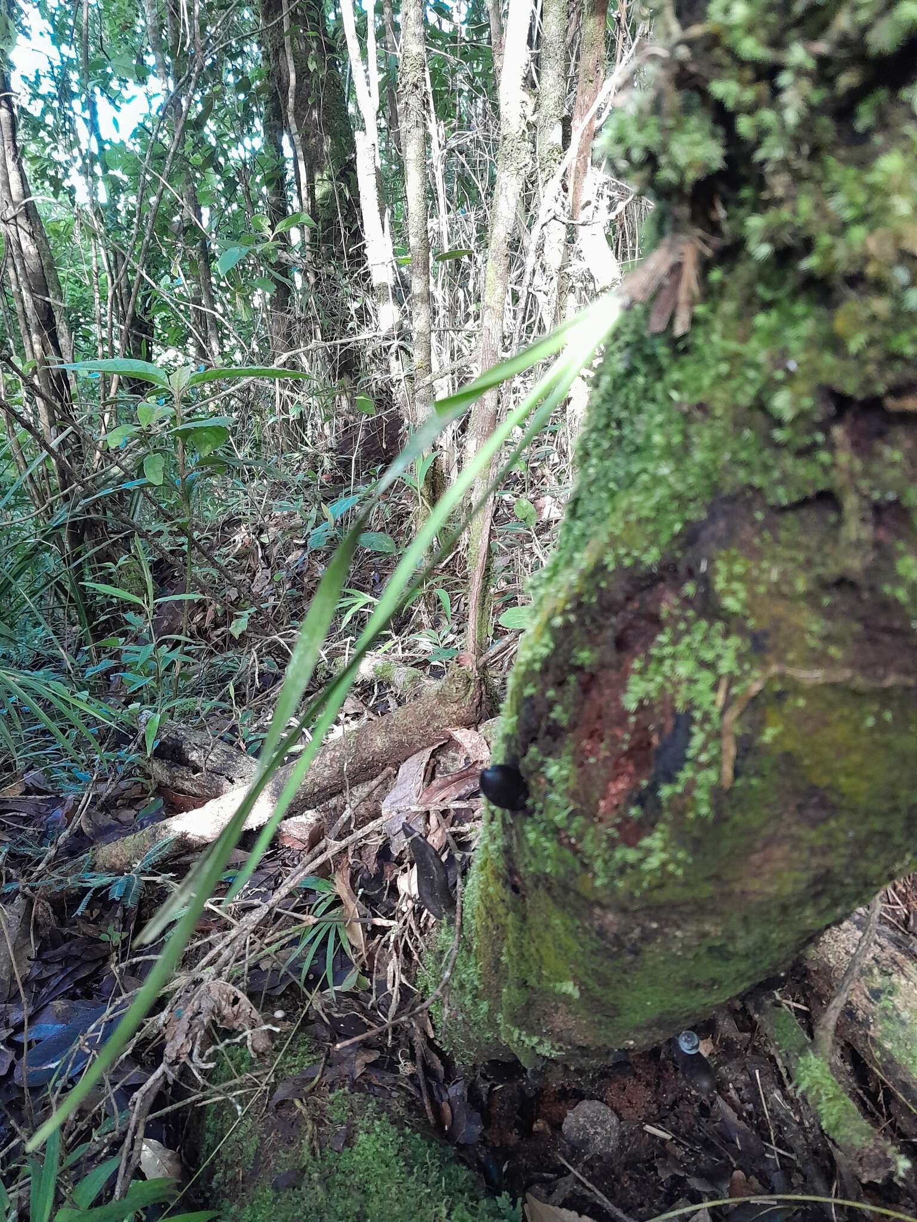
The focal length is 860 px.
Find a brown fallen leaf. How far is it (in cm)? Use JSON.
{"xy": [218, 1013], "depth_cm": 84.2}
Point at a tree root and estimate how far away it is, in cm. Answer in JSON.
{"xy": [320, 774], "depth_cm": 108.7}
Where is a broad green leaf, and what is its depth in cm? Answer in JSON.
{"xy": [243, 373], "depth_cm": 112.2}
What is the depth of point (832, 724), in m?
0.448
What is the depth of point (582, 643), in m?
0.496
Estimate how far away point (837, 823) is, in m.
0.474
